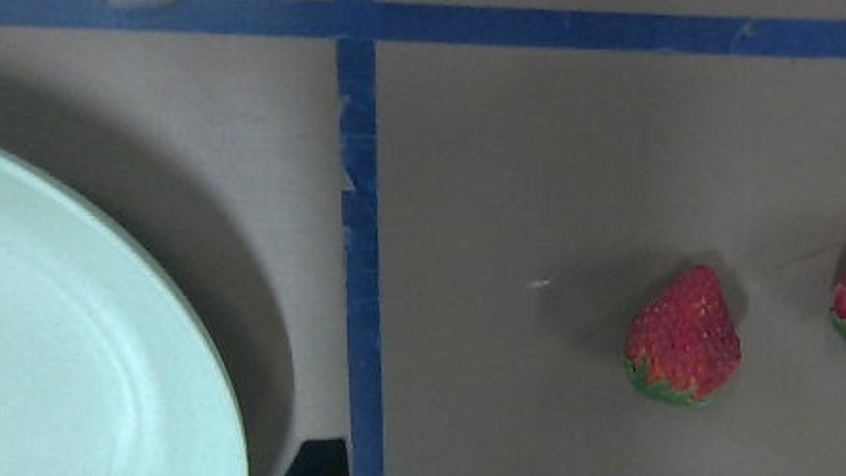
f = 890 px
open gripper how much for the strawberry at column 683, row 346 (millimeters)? 33mm
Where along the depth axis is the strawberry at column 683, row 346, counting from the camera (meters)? 0.235m
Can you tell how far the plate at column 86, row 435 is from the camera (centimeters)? 25.9cm
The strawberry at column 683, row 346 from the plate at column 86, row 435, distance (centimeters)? 17.5cm
